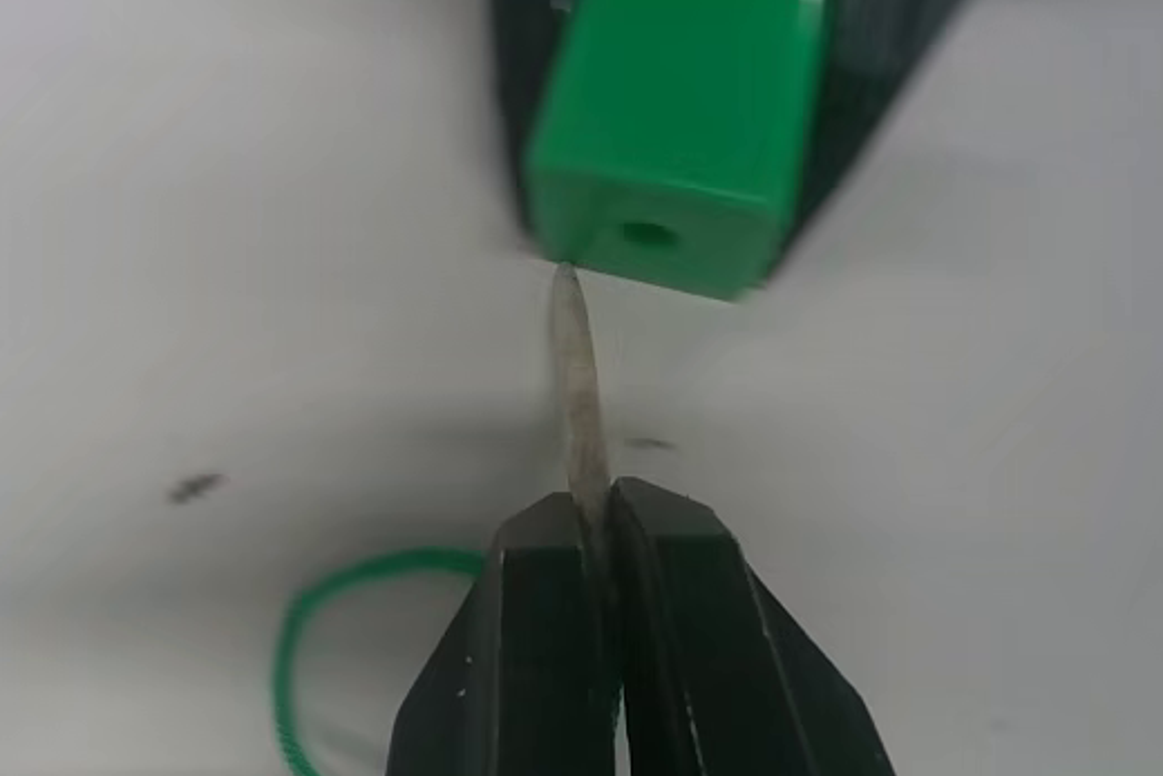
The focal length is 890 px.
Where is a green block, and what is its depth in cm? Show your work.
Location: (667, 142)
Edges: (547, 96), (803, 147)
Apparent span = sqrt((803 - 547)**2 + (147 - 96)**2) = 261 px
True span ~ 2.8 cm
Depth = focal length * true span / apparent span = 890 * 2.8 / 261 = 9.5 cm
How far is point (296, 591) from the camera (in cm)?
11.8
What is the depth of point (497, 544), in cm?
7.9
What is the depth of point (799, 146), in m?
0.095
